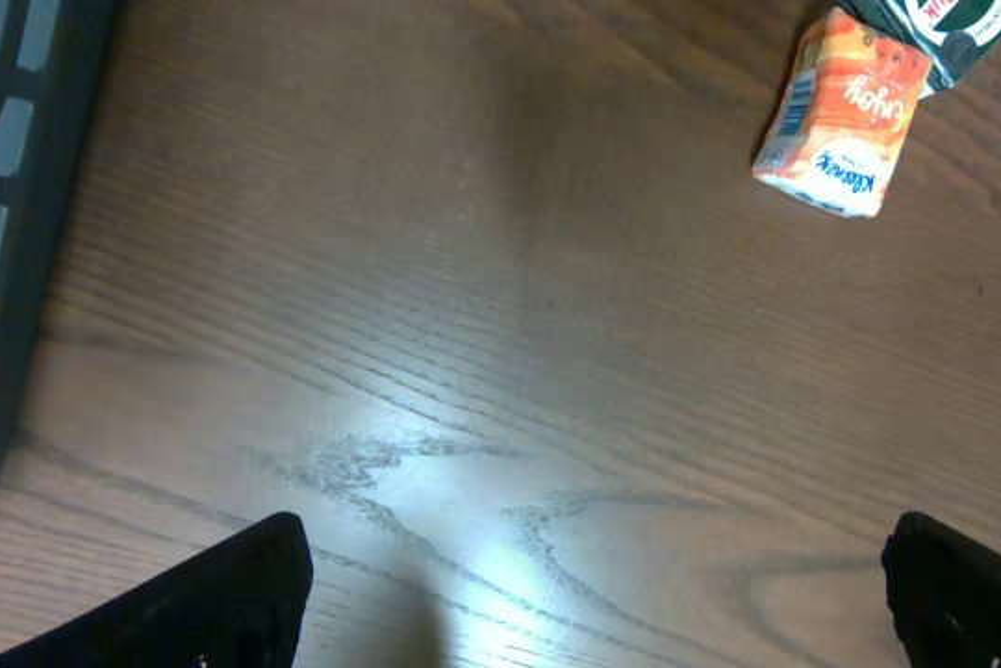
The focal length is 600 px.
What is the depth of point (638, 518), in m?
0.297
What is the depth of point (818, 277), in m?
0.293
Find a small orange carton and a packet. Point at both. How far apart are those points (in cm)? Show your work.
Small orange carton: at (829, 156), depth ≈ 25.1 cm
Packet: at (955, 28), depth ≈ 25.4 cm
Offset in the image plane ≈ 7.9 cm
Depth offset = 25.4 - 25.1 = 0.3 cm
Straight-line distance = √(offset in the image plane² + depth offset²) = √(7.9² + 0.3²) = 7.9 cm
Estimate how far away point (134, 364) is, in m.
0.251
